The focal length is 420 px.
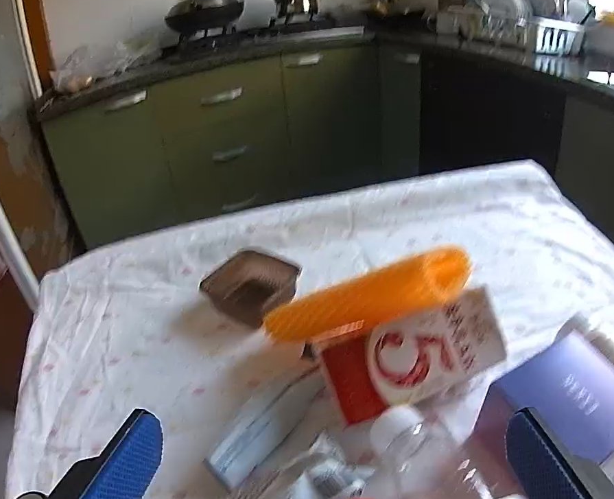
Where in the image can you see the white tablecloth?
(167, 327)

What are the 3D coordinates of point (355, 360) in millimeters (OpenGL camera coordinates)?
(27, -62, -232)

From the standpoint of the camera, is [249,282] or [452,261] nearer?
[452,261]

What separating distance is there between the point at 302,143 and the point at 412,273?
1437 mm

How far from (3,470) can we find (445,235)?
4.372 feet

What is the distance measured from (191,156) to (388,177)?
814mm

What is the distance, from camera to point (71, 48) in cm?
148.2

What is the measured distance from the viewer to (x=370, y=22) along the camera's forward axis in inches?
65.37

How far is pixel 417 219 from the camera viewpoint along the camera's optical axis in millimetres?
445

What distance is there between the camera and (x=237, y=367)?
0.305m

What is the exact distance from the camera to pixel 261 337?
12.90 inches

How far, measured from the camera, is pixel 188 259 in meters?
0.403

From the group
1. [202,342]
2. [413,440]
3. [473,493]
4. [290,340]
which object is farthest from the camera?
[202,342]

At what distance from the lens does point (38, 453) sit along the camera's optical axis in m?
0.244

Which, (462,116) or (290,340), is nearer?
(290,340)

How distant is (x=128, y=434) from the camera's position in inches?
3.54

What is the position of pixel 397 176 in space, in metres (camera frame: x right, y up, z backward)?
(0.365, 0.304, -1.680)

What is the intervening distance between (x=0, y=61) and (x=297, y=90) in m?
1.041
